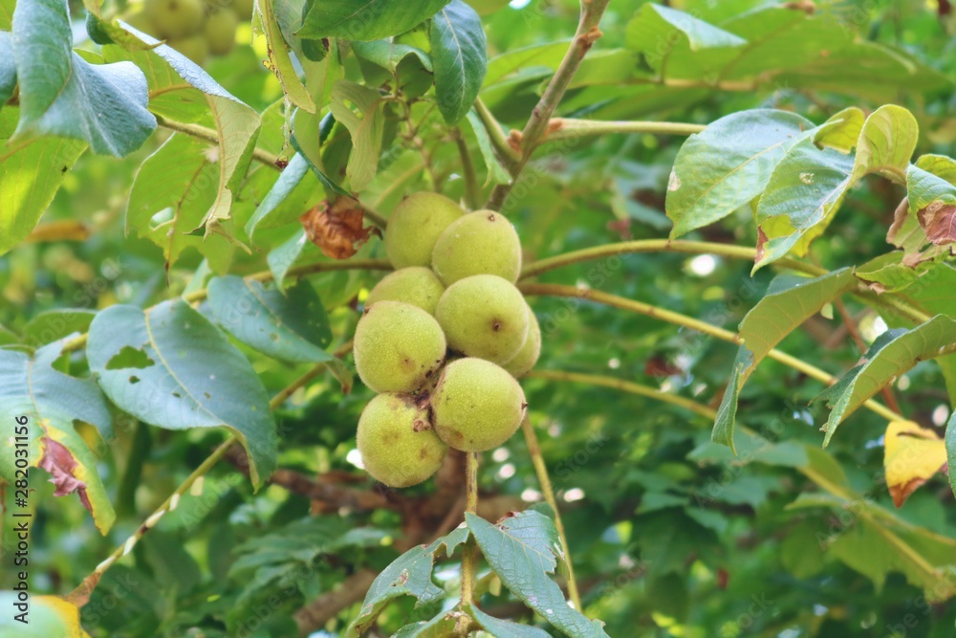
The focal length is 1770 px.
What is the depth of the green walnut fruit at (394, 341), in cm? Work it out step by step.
Edge pixels: (353, 347), (447, 347)
Real size: about 3.1 cm
Apparent size = 447 - 353 = 94 px
Distance = focal length * real size / apparent size = 1770 * 3.1 / 94 = 58.4 cm
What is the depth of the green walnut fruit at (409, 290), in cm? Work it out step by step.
Edge pixels: (375, 285), (443, 292)
Real size: about 2.4 cm
Apparent size = sqrt((443 - 375)^2 + (292 - 285)^2) = 68 px
Distance = focal length * real size / apparent size = 1770 * 2.4 / 68 = 62.5 cm
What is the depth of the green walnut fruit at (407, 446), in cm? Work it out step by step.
Edge pixels: (402, 395), (402, 488)
Real size: about 3.0 cm
Apparent size = 488 - 395 = 93 px
Distance = focal length * real size / apparent size = 1770 * 3.0 / 93 = 57.1 cm
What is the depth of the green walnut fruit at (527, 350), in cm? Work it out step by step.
Edge pixels: (536, 317), (512, 376)
Real size: about 2.2 cm
Apparent size = sqrt((536 - 512)^2 + (376 - 317)^2) = 64 px
Distance = focal length * real size / apparent size = 1770 * 2.2 / 64 = 60.8 cm
